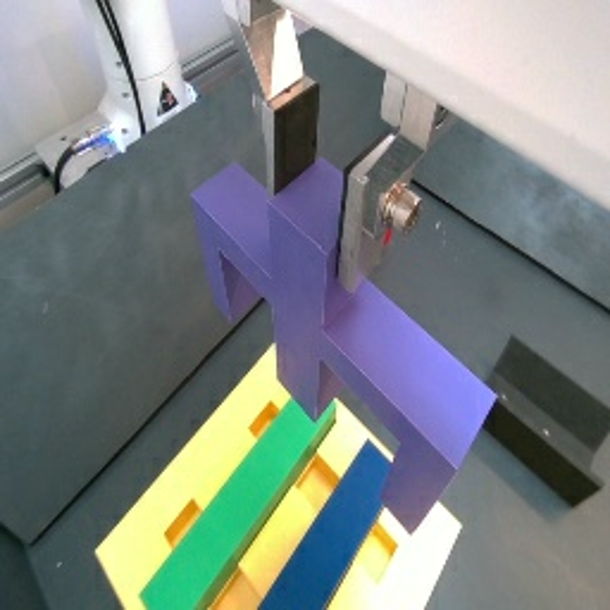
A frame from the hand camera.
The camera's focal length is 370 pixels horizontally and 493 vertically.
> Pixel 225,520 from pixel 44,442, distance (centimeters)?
Roughly 21.0 cm.
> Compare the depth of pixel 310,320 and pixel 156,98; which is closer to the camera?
Pixel 310,320.
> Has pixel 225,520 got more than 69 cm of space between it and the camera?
No.
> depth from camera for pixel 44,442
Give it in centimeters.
Roughly 37.4 cm.
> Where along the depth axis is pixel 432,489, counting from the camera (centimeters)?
Roughly 16.1 cm.
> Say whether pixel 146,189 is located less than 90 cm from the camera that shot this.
Yes.
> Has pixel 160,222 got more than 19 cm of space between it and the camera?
Yes.
